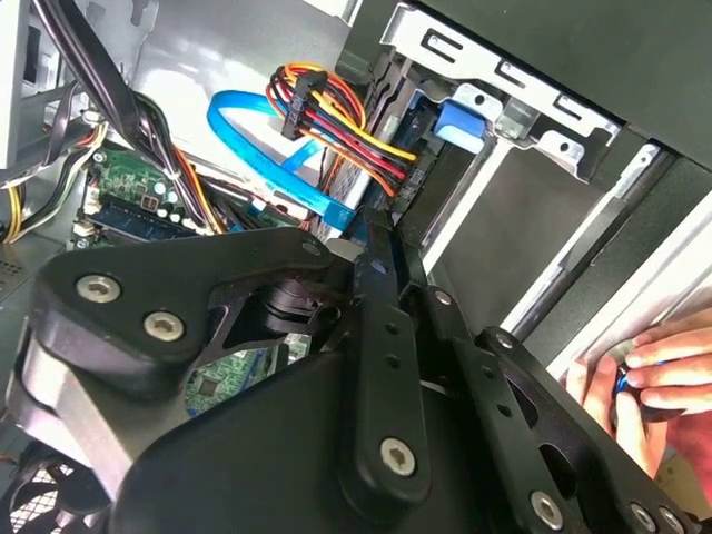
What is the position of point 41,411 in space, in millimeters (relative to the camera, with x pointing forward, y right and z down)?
(72, -52, 24)

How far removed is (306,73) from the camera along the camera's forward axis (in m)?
0.153

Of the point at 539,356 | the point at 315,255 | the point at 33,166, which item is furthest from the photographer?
the point at 33,166

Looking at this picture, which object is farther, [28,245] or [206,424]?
[28,245]

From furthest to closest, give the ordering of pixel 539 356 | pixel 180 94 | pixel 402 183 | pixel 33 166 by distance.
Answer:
pixel 180 94, pixel 33 166, pixel 539 356, pixel 402 183

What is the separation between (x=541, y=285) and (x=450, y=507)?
126 millimetres

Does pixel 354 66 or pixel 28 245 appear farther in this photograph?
pixel 28 245

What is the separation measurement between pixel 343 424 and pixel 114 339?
0.119ft

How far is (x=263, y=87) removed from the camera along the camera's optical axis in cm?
29.1

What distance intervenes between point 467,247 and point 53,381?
25.4cm

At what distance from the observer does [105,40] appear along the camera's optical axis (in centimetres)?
22.1

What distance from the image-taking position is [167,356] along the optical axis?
0.065 m

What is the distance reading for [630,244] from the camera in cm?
15.7

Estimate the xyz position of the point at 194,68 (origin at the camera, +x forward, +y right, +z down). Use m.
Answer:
(0.284, -0.104, -0.128)

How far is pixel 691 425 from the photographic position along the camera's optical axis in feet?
1.971

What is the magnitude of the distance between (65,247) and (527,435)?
0.368 meters

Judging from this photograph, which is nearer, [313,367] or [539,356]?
[313,367]

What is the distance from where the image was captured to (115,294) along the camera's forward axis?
69 mm

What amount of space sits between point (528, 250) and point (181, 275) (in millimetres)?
180

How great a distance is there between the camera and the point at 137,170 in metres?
0.301

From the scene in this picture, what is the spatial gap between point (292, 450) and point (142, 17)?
23.5 centimetres

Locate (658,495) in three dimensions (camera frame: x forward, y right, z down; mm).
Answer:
(84, 58, 44)

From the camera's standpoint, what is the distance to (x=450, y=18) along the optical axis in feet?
0.398
